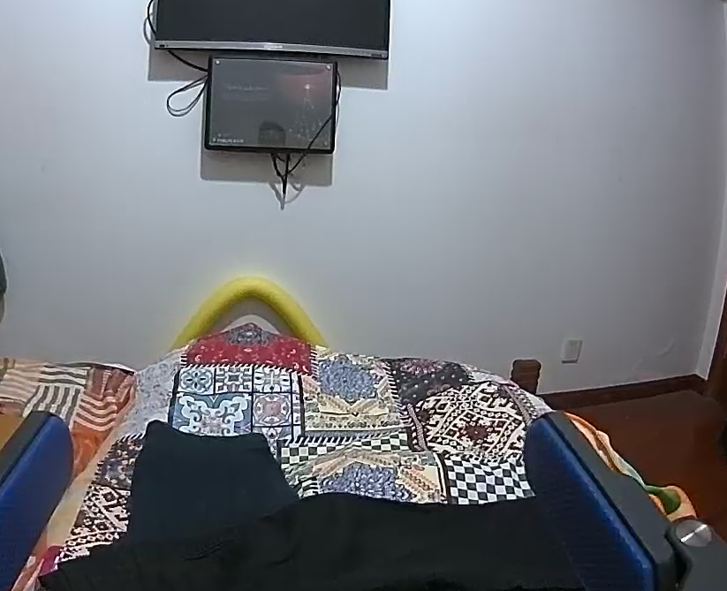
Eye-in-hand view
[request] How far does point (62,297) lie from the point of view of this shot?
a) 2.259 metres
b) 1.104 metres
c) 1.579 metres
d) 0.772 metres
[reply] c
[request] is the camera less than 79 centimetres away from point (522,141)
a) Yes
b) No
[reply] b
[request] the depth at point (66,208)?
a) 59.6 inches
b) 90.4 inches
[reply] a
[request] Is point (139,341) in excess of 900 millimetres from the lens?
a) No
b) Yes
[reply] b
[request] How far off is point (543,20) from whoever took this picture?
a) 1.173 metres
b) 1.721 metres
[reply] b
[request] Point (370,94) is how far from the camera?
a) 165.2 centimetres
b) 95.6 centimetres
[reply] a
